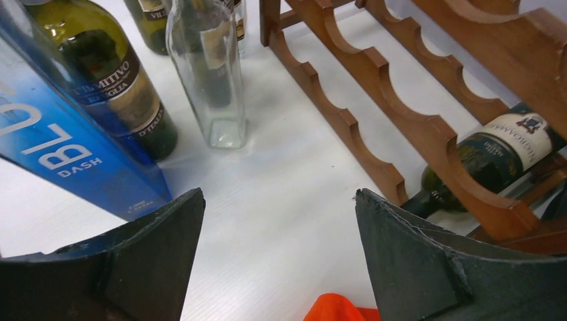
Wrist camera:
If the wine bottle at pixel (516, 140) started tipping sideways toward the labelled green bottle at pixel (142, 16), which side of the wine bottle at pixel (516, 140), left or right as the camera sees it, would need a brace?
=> left
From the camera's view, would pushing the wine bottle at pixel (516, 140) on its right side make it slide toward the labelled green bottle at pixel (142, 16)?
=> yes
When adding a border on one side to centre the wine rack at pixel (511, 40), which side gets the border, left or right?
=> right
